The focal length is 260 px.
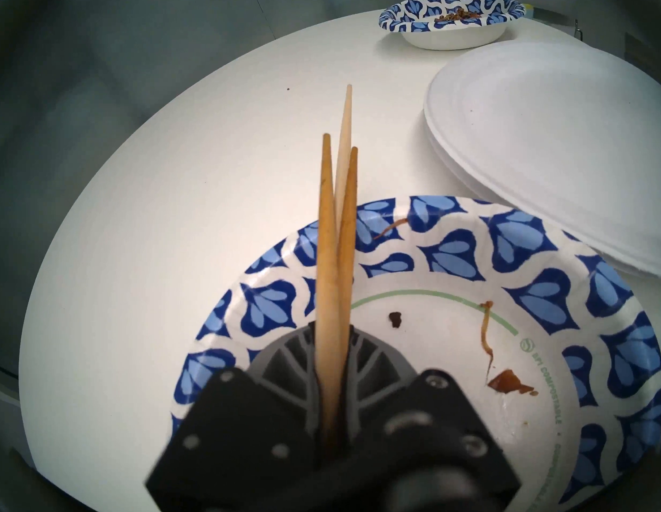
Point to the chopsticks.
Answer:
(335,274)

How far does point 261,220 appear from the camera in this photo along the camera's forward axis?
202mm

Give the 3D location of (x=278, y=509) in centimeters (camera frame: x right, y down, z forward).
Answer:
(-0.9, 4.5, 3.9)

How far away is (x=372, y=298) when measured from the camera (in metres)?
0.14

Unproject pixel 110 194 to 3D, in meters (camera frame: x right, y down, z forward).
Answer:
(-0.347, -0.097, 0.363)

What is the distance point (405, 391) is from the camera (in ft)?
0.23

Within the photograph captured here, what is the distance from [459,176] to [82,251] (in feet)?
1.44

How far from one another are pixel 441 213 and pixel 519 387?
80 mm

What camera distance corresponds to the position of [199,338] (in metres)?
0.11

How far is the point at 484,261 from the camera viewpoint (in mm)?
102

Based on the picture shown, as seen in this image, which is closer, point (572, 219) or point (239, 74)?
point (572, 219)

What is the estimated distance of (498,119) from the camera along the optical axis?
16.2 centimetres

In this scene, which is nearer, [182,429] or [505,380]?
[182,429]

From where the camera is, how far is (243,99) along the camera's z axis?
36.6cm

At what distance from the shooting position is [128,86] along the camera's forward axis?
0.54m

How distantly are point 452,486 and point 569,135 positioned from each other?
0.20 metres

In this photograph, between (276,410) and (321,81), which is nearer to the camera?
(276,410)

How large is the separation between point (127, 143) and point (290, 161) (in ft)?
1.63
